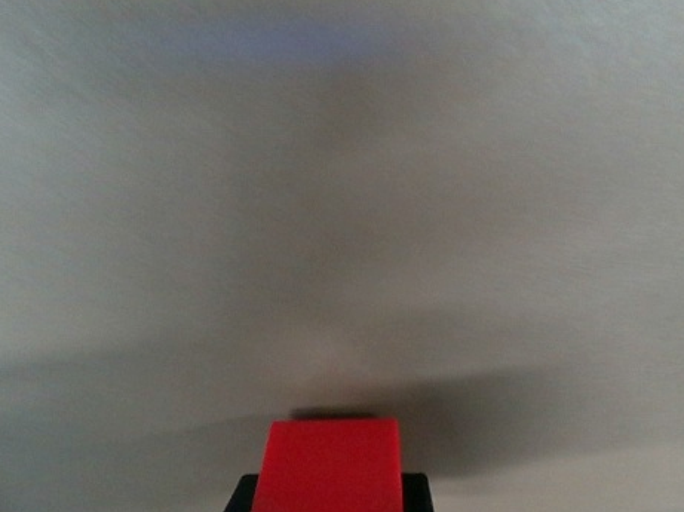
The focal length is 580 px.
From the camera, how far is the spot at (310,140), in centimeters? Its depth is about 12.5cm.
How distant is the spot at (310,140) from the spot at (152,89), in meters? 0.034m
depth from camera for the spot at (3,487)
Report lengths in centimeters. Approximately 17.4cm.
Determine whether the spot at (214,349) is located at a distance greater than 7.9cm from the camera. yes
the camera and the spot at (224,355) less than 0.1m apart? no
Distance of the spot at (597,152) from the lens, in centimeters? It's about 12.0cm away.
